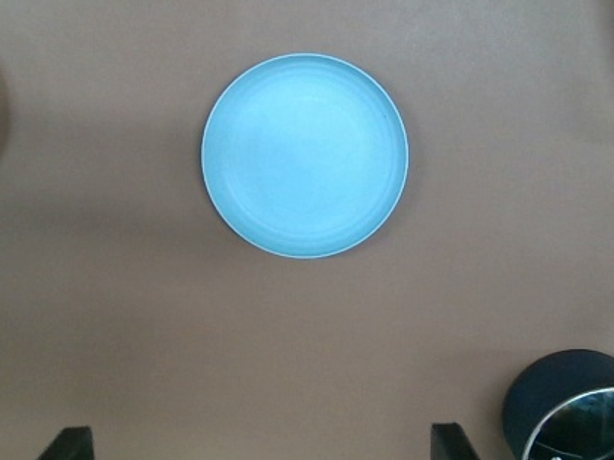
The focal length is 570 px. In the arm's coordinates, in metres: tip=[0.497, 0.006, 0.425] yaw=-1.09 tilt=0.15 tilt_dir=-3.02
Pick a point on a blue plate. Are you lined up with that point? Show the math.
Blue plate: at (304, 154)
Spot straight below the gripper: (310, 174)
Offset right in the picture ≈ -0.006 m
Offset up in the picture ≈ 0.020 m
Picture right, in the arm's axes = (cos(yaw), sin(yaw)) = (cos(-1.09), sin(-1.09)) = (0.462, -0.887)
Picture up, in the arm's axes = (-sin(yaw), cos(yaw)) = (0.887, 0.462)
Move = offset right × picture right + offset up × picture up = -0.006 × (0.462, -0.887) + 0.020 × (0.887, 0.462) = (0.015, 0.015) m
New position = tip + move = (0.497, 0.006) + (0.015, 0.015) = (0.512, 0.021) m
Distance to move = √(0.015² + 0.015²) = 0.021 m
Lined up (within 0.02 m)? 0.021 ≥ 0.02, so no
